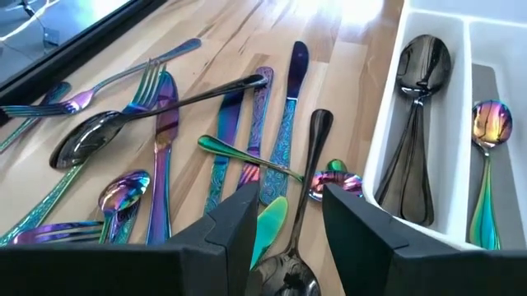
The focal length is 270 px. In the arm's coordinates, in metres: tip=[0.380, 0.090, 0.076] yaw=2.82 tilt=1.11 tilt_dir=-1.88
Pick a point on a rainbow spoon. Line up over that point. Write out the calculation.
Rainbow spoon: pixel (492, 125)
Where the gripper would land: (287, 262)
Error right in the image ≈ 0.168 m
Error up in the image ≈ 0.098 m
Image right, in the arm's axes = (cos(yaw), sin(yaw)) = (cos(2.82), sin(2.82)) = (-0.949, 0.316)
Image up, in the arm's axes = (-sin(yaw), cos(yaw)) = (-0.316, -0.949)
Move = error right × image right + error up × image up = 0.168 × (-0.949, 0.316) + 0.098 × (-0.316, -0.949) = (-0.190, -0.040) m
Goal = tip + move = (0.380, 0.090) + (-0.190, -0.040) = (0.190, 0.050) m
Distance to move = √((-0.190)² + (-0.040)²) = 0.194 m
Lined up before moving (within 0.02 m)? 0.194 ≥ 0.02, so no
